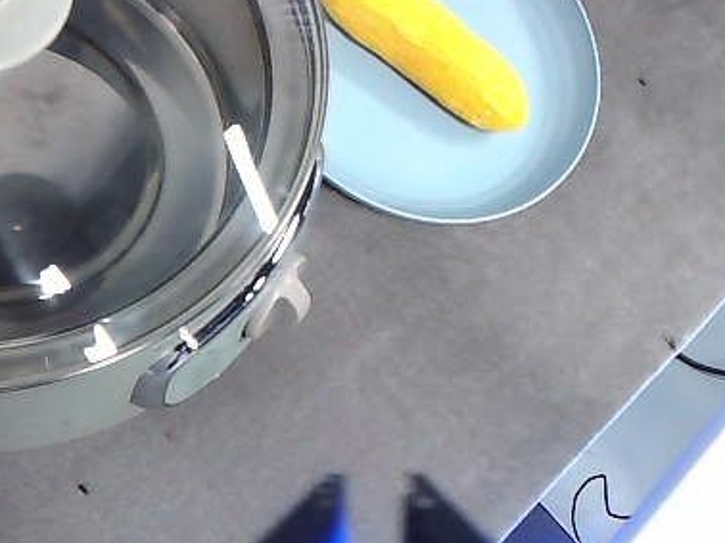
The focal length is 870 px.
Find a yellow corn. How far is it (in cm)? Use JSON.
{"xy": [380, 4], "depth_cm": 45.1}
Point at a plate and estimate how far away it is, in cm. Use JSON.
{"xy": [405, 158], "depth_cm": 46.4}
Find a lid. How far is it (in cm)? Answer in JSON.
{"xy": [35, 81], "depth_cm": 36.5}
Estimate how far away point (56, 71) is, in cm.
36.9
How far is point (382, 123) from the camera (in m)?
0.465
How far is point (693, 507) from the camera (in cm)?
46.6
